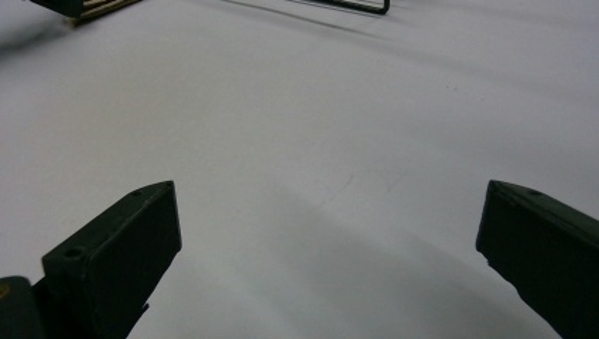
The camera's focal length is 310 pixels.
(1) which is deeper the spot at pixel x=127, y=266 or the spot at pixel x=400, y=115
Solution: the spot at pixel x=400, y=115
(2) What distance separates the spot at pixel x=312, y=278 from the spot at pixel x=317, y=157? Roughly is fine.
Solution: 6 cm
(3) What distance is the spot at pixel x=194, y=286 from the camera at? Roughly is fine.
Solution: 13 cm
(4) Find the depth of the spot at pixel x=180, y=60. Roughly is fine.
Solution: 25 cm
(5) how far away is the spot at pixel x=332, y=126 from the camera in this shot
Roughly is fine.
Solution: 17 cm
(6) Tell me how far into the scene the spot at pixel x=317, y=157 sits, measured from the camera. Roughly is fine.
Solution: 16 cm
